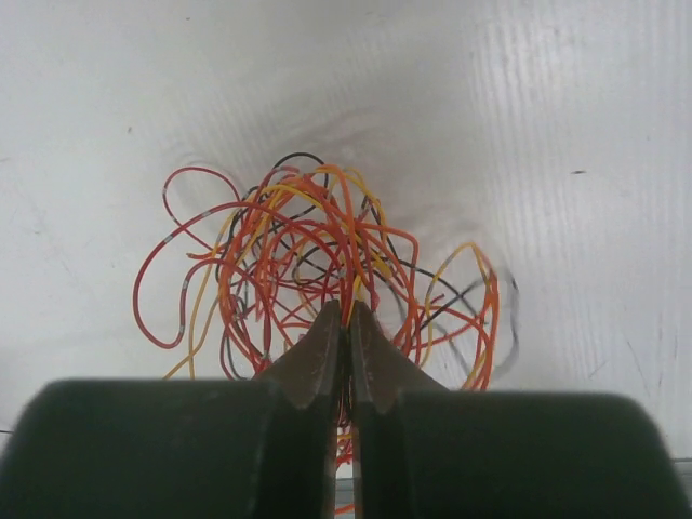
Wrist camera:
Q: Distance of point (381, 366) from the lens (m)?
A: 0.088 m
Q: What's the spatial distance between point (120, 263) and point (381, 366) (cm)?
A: 22.3 cm
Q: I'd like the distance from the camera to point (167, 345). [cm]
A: 27.5 cm
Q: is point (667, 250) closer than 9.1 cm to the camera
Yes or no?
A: No
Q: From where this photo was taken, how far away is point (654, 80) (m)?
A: 0.170 m
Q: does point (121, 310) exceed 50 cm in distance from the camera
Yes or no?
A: No
